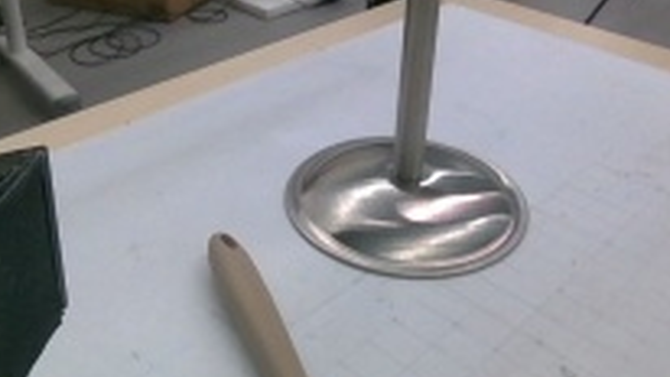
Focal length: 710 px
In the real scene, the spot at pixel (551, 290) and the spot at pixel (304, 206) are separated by 0.147 m, point to point.
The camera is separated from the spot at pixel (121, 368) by 0.321 m.
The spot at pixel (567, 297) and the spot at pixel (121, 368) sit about 0.224 m from each other.
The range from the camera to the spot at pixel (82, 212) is 0.416 m.
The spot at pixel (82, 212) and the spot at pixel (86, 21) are 2.063 m apart.
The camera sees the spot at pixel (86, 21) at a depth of 2.280 m.
